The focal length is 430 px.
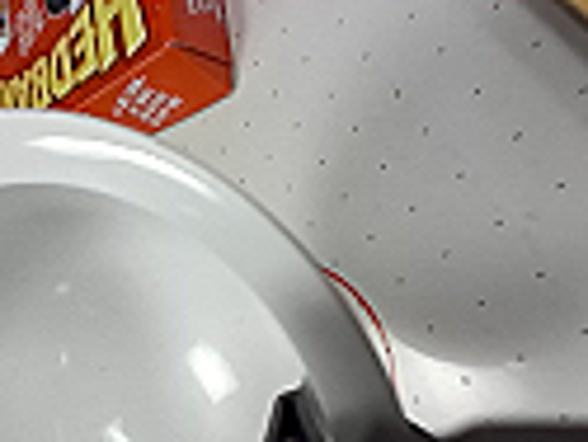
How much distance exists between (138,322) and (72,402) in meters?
0.04

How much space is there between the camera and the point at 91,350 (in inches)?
5.49

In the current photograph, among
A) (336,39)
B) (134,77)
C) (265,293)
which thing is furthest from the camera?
(134,77)

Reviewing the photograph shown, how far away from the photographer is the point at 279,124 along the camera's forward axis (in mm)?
237

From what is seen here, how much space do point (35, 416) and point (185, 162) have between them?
11.2 cm

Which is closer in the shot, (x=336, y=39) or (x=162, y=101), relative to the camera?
(x=336, y=39)

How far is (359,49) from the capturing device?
0.685 feet

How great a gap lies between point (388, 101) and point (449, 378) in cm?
13.0

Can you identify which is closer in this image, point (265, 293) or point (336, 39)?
point (265, 293)

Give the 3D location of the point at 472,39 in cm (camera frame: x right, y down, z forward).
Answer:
(7.4, -7.6, 18.3)

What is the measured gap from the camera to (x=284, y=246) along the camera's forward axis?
0.09 m

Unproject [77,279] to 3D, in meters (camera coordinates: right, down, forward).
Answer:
(-0.068, 0.019, 0.129)

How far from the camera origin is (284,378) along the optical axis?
0.418 feet

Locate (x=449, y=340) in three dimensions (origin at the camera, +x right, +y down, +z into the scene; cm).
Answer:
(6.9, 5.4, 19.6)

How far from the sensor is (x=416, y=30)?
0.19 m

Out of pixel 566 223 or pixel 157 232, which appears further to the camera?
pixel 566 223

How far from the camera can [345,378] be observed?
0.08 meters

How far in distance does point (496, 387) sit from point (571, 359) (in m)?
0.03

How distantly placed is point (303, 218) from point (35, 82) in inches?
9.29

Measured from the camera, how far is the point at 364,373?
0.08 meters

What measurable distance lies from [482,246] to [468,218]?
13mm

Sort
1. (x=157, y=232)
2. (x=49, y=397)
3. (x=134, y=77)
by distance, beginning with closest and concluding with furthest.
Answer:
(x=157, y=232)
(x=49, y=397)
(x=134, y=77)

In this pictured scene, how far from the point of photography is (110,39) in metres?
0.25
